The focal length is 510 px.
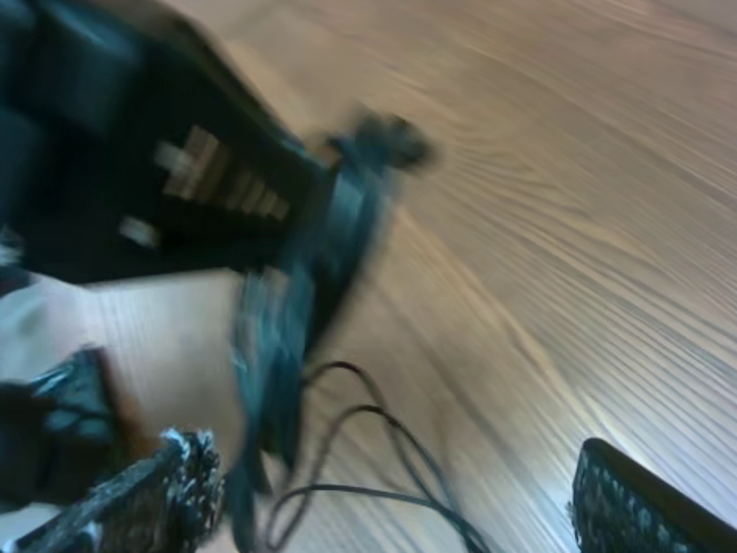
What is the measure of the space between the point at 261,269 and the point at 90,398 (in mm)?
472

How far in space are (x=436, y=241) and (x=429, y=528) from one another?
0.852ft

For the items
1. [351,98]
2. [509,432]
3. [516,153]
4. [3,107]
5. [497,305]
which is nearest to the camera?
[3,107]

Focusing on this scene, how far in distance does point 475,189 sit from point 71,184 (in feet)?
1.473

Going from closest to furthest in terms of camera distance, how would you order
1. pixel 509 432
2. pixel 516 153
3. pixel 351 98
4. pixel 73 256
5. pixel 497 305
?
pixel 73 256 → pixel 509 432 → pixel 497 305 → pixel 516 153 → pixel 351 98

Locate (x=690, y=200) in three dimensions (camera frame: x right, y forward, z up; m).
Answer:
(0.286, 0.432, 0.068)

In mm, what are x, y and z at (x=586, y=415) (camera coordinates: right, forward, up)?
(168, 380, -107)

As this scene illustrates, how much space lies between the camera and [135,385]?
0.557 meters

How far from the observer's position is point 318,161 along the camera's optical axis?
0.142 m

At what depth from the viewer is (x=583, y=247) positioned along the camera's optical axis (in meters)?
0.448

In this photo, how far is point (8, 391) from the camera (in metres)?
0.408

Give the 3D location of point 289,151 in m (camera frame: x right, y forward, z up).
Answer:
(-0.021, 0.137, 0.033)

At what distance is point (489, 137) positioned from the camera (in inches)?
21.62

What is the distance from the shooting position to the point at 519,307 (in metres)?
0.443

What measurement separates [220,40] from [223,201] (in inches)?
33.15

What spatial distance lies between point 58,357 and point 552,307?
0.561 meters

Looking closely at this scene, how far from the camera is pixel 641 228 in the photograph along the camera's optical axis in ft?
1.430

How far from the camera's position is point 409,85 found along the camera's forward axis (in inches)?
25.11

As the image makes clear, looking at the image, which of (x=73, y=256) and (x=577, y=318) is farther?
(x=577, y=318)

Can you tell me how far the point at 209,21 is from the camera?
2.968 feet

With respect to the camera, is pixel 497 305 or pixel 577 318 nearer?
pixel 577 318

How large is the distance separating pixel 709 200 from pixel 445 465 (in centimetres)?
32.3

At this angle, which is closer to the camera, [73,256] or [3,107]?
[3,107]
